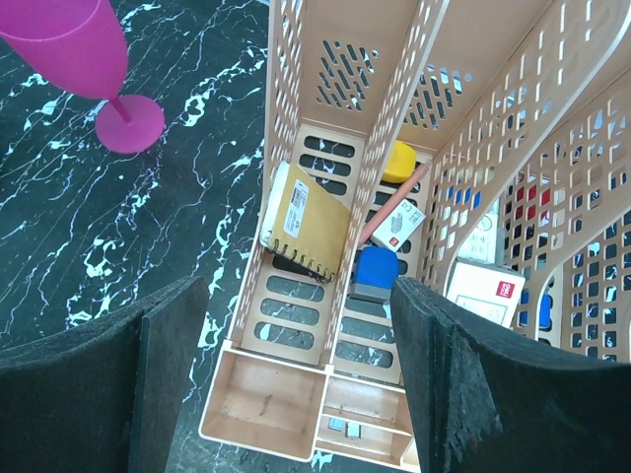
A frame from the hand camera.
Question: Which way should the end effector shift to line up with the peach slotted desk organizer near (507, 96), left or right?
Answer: right

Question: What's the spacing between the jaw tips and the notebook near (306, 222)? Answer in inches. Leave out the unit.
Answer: 8.1

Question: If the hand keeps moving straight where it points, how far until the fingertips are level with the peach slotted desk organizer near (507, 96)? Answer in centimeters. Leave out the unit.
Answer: 17.5

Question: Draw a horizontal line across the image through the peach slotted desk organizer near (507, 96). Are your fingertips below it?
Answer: yes

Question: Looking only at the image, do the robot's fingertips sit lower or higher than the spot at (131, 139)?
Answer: lower

